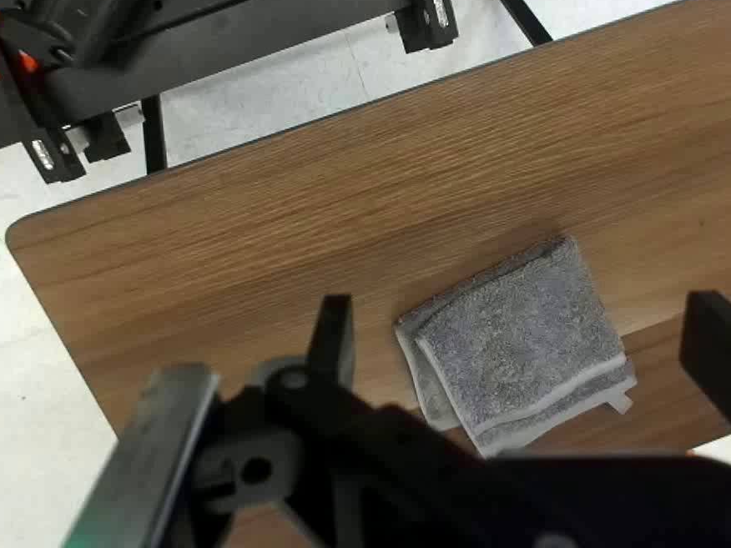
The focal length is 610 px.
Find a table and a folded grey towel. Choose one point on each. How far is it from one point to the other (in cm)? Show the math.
Table: at (418, 190), depth ~ 51.9 cm
Folded grey towel: at (526, 348), depth ~ 57.1 cm
Offset in the image plane ~ 17.4 cm
Depth offset = 57.1 - 51.9 = 5.2 cm
Distance = sqrt(offset in the image plane**2 + depth offset**2) = sqrt(17.4**2 + 5.2**2) = 18.2 cm
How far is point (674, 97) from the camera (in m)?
0.53
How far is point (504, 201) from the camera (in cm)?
53.7
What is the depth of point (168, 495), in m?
0.08
